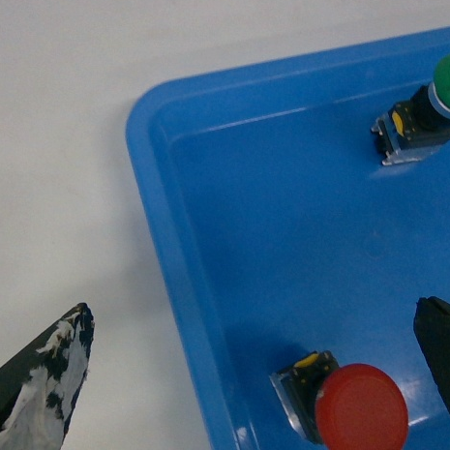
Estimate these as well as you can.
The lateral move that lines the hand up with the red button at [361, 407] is 0.05 metres to the right.
